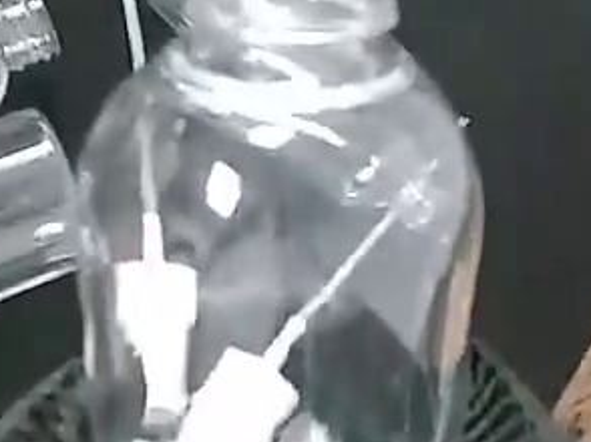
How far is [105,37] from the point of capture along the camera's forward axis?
268mm

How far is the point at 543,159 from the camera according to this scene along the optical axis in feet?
0.909

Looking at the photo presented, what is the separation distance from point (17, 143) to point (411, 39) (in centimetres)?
12.3

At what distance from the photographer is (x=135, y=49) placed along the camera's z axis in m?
0.268

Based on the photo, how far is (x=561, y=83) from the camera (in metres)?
0.287

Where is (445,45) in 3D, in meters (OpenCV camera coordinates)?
(0.047, -0.055, 0.285)

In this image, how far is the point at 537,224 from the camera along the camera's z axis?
0.885 ft

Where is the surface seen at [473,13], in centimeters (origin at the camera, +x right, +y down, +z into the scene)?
(5.7, -6.6, 29.0)

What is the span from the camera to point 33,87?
10.37 inches

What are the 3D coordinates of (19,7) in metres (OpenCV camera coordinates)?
(-0.076, -0.059, 0.254)

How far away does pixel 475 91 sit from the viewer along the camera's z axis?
28.2cm

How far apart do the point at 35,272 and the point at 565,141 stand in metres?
0.161

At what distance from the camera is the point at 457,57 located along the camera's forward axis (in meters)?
0.284

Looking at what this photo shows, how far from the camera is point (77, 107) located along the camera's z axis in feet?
0.859
